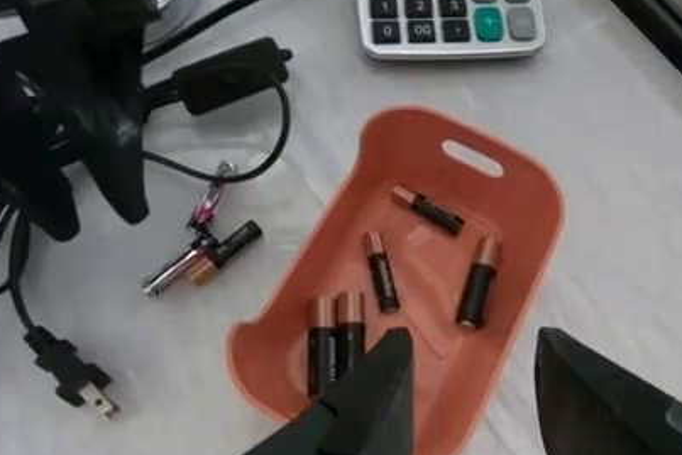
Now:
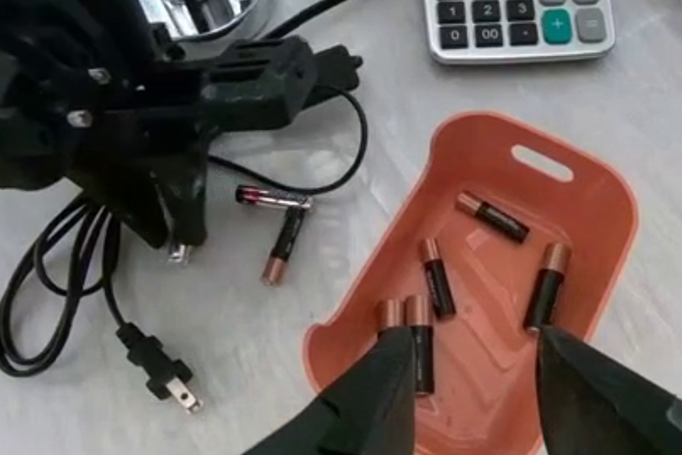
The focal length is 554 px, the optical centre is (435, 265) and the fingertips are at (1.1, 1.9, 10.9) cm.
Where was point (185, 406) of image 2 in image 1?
[101, 413]
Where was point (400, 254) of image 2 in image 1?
[332, 249]
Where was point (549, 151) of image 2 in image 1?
[479, 146]
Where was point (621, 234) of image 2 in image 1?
[549, 228]
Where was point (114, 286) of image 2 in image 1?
[22, 288]
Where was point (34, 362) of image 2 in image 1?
out of view
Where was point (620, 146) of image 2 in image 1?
[549, 142]
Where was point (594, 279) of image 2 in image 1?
[523, 273]
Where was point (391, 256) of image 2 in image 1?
[323, 251]
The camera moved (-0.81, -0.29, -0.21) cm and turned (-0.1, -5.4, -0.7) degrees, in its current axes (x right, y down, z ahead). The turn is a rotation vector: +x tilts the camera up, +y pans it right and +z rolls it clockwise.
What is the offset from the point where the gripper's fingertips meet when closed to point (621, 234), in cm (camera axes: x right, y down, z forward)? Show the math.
Same point in image 1: (549, 228)
Lens distortion: small
Without the rotation = (549, 228) rotated by (0.1, 5.4, 0.7) degrees = (605, 228)
Parallax in x = 605 - 621 = -16 px
Pixels from centre = 605 - 435 = 170 px
Depth = (focal length × move right - pixels from centre × move ahead) / parallax = (554 × (-0.81) - 170 × (-0.21)) / (-16) = (-448.74 - (-35.7)) / (-16) = -413.04 / (-16) = 25.8 cm
Right of the camera = (x - centre x) × depth / focal length = (621 - 435) × 25.8 / 554 = 8.7 cm
Down from the camera = (y - centre y) × depth / focal length = (234 - 265) × 25.8 / 554 = -1.4 cm
From the fingertips = (right, down, depth) - fingertips = (8.7, -1.4, 25.8) - (1.1, 1.9, 10.9) = (7.6, -3.3, 14.9) cm
Between the fingers? no
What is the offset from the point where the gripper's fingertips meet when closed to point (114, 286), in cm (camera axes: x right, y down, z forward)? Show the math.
Same point in image 1: (22, 288)
Lens distortion: small, but there's too little parallax to triangulate reliably
Depth ≈ 29.4 cm
Right of the camera ≈ -17.2 cm
Down from the camera ≈ 1.1 cm
From the fingertips = (right, down, depth) - fingertips = (-17.2, 1.1, 29.4) - (1.1, 1.9, 10.9) = (-18.3, -0.8, 18.5) cm
Between the fingers? no
